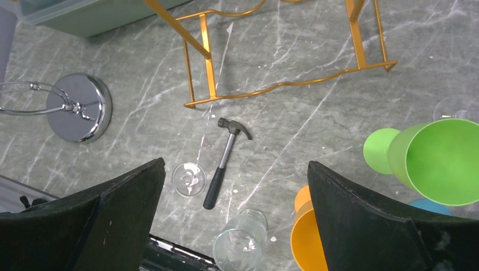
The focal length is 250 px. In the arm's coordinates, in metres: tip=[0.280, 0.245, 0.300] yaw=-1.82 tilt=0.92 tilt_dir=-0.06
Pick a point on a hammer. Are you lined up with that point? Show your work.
Hammer: pixel (235, 127)
Where the gripper would land if lowered straight down: (280, 150)
Offset right in the image ≈ -0.077 m
Offset up in the image ≈ 0.039 m
Image right, in the arm's axes = (cos(yaw), sin(yaw)) = (cos(-1.82), sin(-1.82)) = (-0.247, -0.969)
Image up, in the arm's axes = (-sin(yaw), cos(yaw)) = (0.969, -0.247)
Move = offset right × image right + offset up × image up = -0.077 × (-0.247, -0.969) + 0.039 × (0.969, -0.247) = (0.057, 0.065) m
Goal = tip + move = (0.280, 0.245) + (0.057, 0.065) = (0.337, 0.310) m
Length of the move = √(0.057² + 0.065²) = 0.086 m
Lined up (within 0.02 m)? 0.086 ≥ 0.02, so no
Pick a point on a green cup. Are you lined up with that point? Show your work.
Green cup: pixel (428, 153)
Where the gripper would land if lowered straight down: (280, 150)
Offset right in the image ≈ 0.195 m
Offset up in the image ≈ 0.000 m
Image right, in the arm's axes = (cos(yaw), sin(yaw)) = (cos(-1.82), sin(-1.82)) = (-0.247, -0.969)
Image up, in the arm's axes = (-sin(yaw), cos(yaw)) = (0.969, -0.247)
Move = offset right × image right + offset up × image up = 0.195 × (-0.247, -0.969) + 0.000 × (0.969, -0.247) = (-0.048, -0.189) m
Goal = tip + move = (0.280, 0.245) + (-0.048, -0.189) = (0.232, 0.056) m
Length of the move = √((-0.048)² + (-0.189)²) = 0.195 m
Lined up (within 0.02 m)? 0.195 ≥ 0.02, so no
